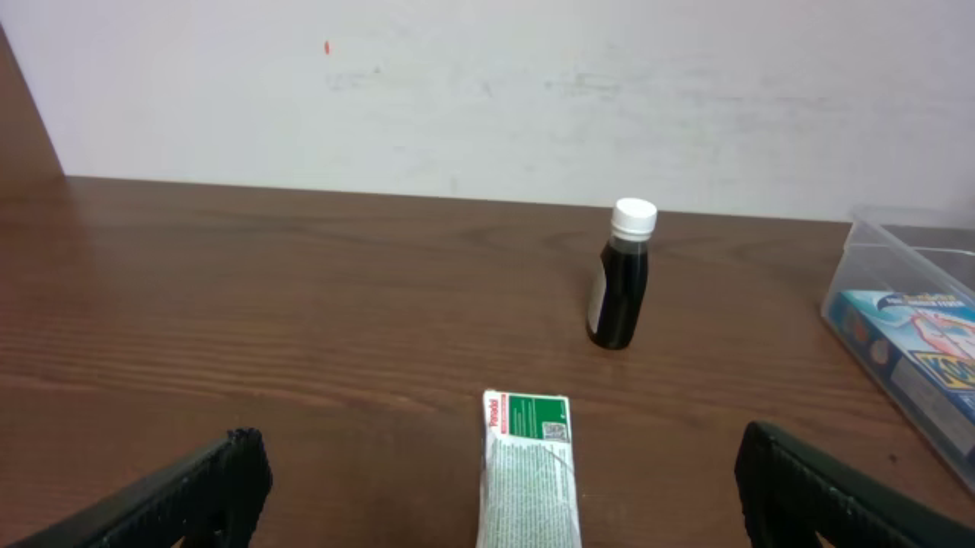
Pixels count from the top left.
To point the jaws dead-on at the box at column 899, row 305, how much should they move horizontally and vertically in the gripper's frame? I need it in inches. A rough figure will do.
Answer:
Shift 12 inches right and 4 inches down.
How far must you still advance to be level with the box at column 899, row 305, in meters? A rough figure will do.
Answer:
Estimated 0.26 meters.
